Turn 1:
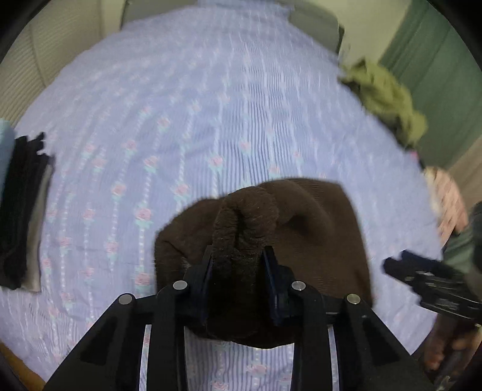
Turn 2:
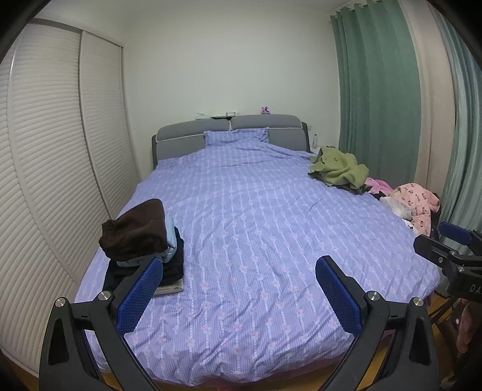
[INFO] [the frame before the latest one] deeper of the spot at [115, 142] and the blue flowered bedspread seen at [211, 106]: blue flowered bedspread seen at [211, 106]
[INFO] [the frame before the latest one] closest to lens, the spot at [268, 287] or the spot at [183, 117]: spot at [268, 287]
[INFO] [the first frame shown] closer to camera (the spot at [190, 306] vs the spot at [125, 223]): spot at [190, 306]
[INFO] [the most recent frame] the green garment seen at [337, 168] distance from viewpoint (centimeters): 117.8
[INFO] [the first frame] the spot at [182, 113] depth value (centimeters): 30.9
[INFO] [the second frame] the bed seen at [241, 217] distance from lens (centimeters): 91.9
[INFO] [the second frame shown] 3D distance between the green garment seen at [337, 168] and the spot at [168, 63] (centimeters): 232.4
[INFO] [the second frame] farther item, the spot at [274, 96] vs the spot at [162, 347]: spot at [274, 96]
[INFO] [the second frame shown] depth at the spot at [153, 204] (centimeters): 60.4
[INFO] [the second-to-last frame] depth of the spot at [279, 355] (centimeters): 19.2
